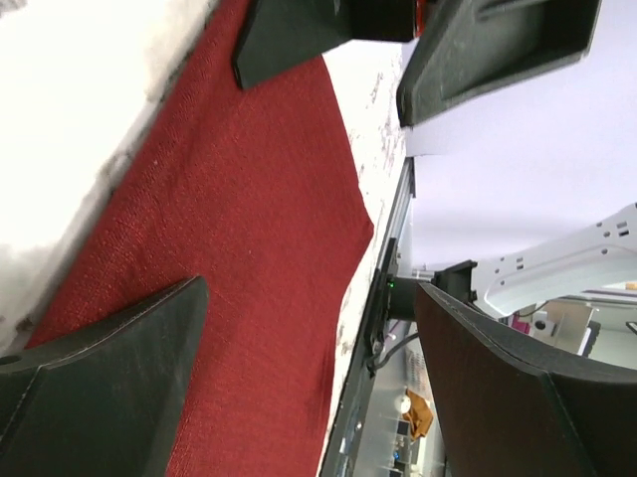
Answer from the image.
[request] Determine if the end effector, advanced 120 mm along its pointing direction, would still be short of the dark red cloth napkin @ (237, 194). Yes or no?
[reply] No
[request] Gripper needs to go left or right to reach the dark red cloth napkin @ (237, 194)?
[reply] Left
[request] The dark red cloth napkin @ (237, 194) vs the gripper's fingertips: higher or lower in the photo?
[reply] Higher
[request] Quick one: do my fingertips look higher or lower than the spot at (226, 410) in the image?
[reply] Higher
